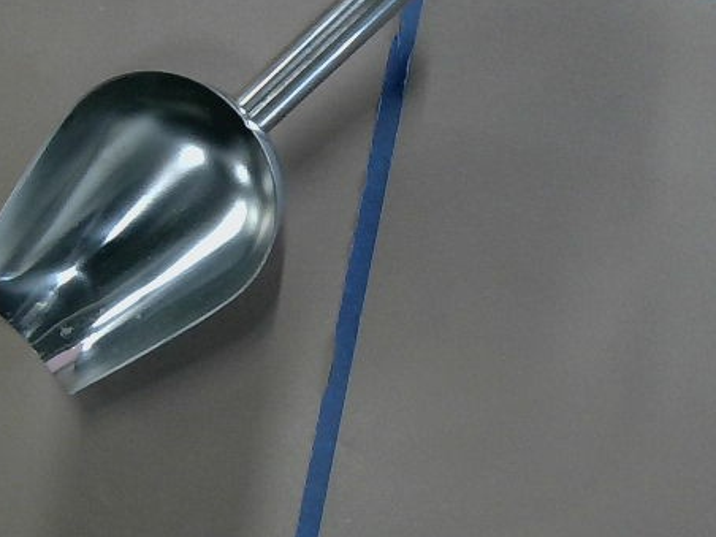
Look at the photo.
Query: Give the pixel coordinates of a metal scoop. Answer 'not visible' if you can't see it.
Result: <137, 232>
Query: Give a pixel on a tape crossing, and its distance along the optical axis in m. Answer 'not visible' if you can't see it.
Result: not visible
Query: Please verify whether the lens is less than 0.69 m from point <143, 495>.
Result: Yes.
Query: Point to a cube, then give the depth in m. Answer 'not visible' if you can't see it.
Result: not visible
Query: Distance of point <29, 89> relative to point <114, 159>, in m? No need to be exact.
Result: 0.07 m.
